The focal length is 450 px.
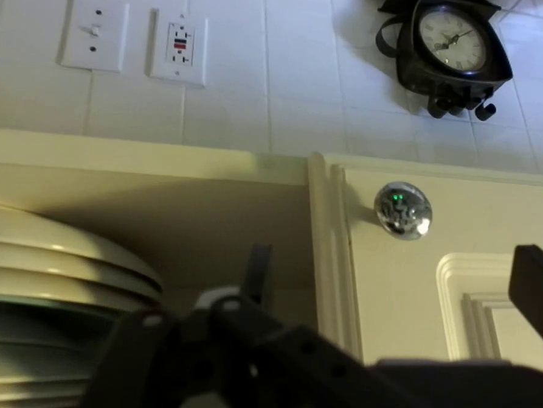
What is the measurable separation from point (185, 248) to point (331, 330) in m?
0.170

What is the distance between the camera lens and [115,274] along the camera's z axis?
281 millimetres

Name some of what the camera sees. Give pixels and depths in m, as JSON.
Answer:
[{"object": "round knob", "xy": [403, 211], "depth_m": 0.212}, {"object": "closed door", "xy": [398, 318], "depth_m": 0.205}]

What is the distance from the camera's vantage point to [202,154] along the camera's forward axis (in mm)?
247

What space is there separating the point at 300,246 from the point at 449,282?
0.141 m

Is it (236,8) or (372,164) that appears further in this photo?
(236,8)

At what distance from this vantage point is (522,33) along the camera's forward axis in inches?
31.38

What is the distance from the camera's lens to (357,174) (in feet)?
0.761

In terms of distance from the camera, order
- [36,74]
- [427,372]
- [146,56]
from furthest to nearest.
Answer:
[146,56] > [36,74] > [427,372]

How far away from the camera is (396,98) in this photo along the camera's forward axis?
2.203ft

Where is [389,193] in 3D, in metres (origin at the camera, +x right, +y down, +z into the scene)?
(0.058, -0.005, 0.215)

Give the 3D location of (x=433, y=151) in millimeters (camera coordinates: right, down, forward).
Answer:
(243, -78, 650)

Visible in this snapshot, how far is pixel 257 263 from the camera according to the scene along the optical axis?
139 mm

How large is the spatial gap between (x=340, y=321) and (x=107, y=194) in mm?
144

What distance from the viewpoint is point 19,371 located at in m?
0.252

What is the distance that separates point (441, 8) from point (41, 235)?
2.292 feet

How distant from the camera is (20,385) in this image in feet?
0.824

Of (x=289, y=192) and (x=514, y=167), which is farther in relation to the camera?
(x=514, y=167)
